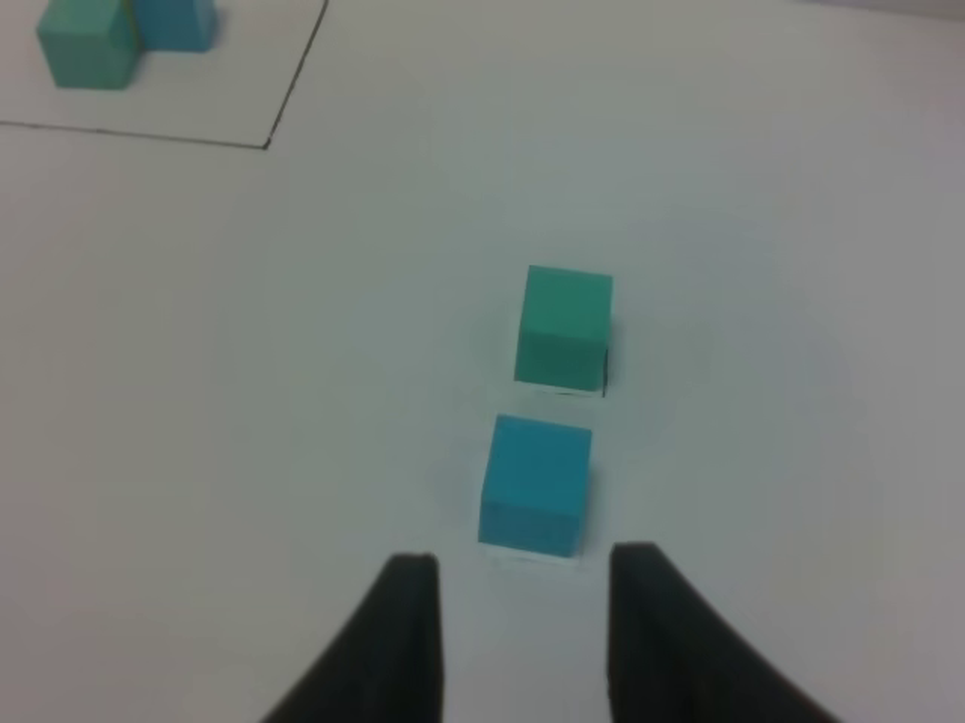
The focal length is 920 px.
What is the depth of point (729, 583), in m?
0.39
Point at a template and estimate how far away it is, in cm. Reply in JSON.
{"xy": [107, 36], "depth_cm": 55.0}
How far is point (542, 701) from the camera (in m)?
0.35
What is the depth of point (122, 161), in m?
0.53
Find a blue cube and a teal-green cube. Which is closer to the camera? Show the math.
Blue cube: pixel (536, 484), depth ~ 36.4 cm
Teal-green cube: pixel (564, 326), depth ~ 41.4 cm
Depths: 36.4 < 41.4
Closer to the camera: blue cube
